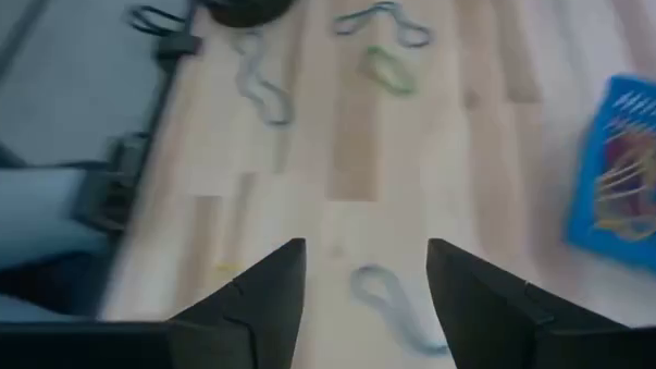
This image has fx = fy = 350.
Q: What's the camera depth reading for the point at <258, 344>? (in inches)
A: 2.4
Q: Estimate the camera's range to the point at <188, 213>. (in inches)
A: 13.4
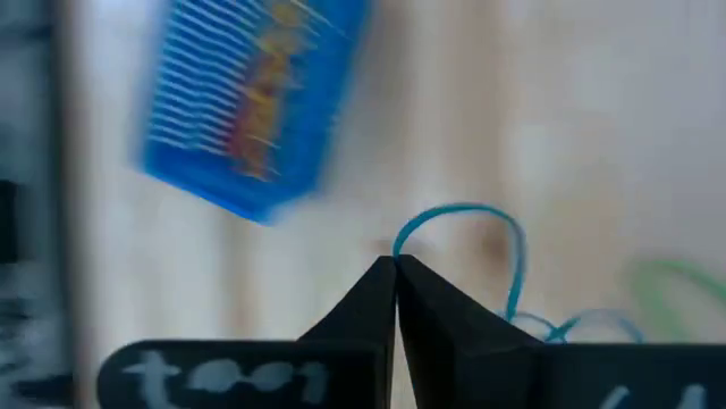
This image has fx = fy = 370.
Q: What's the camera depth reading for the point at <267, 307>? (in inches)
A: 10.1
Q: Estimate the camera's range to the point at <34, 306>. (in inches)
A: 14.0
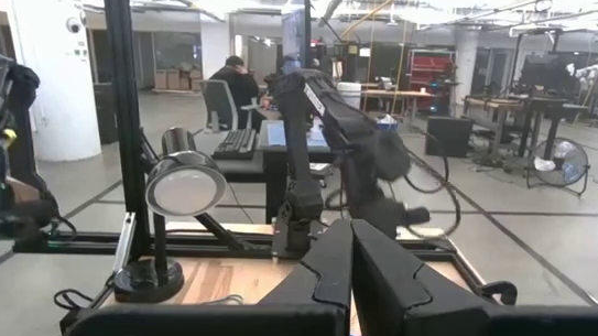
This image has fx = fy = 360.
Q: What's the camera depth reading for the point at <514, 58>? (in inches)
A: 176.8
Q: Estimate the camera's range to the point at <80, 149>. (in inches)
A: 156.1
